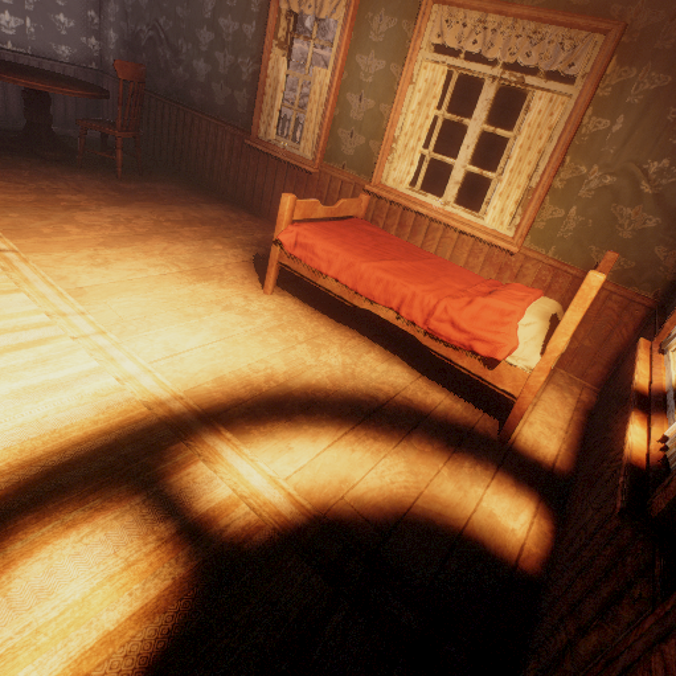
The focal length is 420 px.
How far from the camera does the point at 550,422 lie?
114 inches

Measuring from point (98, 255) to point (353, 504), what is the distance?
2691mm

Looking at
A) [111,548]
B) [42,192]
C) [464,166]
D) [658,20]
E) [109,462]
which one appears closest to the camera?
[111,548]

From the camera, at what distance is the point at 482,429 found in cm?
262

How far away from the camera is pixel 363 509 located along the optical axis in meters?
1.89

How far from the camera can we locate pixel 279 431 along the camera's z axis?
7.13ft

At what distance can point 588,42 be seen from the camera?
9.28 feet

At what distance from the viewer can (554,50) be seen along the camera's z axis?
2.95 meters

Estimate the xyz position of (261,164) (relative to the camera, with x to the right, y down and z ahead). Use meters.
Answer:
(-0.89, -2.04, 4.95)

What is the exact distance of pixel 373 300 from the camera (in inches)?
110

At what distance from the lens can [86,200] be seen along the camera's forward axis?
416 cm

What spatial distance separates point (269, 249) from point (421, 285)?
2.09 meters

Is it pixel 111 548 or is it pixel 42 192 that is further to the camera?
pixel 42 192

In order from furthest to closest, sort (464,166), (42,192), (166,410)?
(42,192), (464,166), (166,410)

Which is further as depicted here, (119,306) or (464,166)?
(464,166)

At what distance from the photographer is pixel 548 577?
177 cm

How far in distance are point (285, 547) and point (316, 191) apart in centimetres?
380

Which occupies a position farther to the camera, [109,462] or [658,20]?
[658,20]

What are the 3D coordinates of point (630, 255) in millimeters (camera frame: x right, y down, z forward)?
(2210, -620, 3074)

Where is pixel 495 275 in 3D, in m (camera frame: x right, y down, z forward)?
(1.40, -0.55, 3.68)

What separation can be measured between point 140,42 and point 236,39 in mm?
1874

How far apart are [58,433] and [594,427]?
2.96 metres

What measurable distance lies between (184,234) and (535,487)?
141 inches
